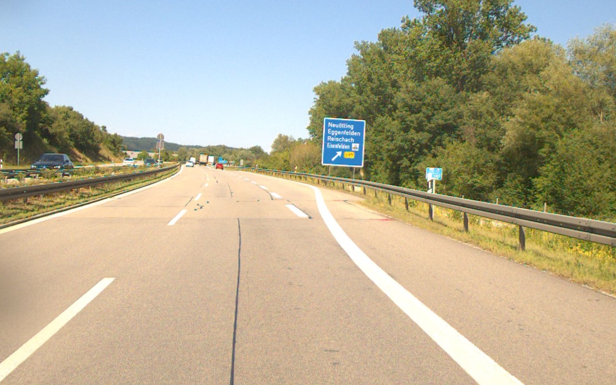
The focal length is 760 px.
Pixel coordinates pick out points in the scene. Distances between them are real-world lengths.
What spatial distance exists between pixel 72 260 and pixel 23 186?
36.8 feet

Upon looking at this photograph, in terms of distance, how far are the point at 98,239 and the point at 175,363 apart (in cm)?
971

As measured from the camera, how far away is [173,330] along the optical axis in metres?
7.09

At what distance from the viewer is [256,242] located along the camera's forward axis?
48.7 feet

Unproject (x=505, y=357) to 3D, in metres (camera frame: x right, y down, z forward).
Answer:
(1.56, 1.24, 6.20)

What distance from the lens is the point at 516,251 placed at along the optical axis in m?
13.7

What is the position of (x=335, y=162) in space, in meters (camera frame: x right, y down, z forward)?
(2.30, -2.36, 64.13)

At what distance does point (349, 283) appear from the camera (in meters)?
10.1

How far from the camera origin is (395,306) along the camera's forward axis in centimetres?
837

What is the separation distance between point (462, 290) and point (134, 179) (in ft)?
135

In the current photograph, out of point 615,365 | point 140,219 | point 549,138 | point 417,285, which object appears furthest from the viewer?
point 549,138

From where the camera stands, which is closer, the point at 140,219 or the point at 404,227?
the point at 404,227

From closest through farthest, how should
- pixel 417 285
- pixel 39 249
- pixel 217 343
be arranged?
1. pixel 217 343
2. pixel 417 285
3. pixel 39 249

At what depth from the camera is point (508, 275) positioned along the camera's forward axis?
10789mm

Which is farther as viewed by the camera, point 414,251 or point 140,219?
point 140,219

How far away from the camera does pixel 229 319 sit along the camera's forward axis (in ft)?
25.1

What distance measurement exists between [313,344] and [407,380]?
4.03 feet

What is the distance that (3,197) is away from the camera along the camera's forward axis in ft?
62.8

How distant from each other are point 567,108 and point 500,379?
48.2 metres

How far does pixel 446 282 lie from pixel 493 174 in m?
57.0

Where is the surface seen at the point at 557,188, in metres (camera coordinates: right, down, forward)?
(15.78, -0.24, 49.21)

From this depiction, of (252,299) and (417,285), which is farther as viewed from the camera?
(417,285)

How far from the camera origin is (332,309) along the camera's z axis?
324 inches
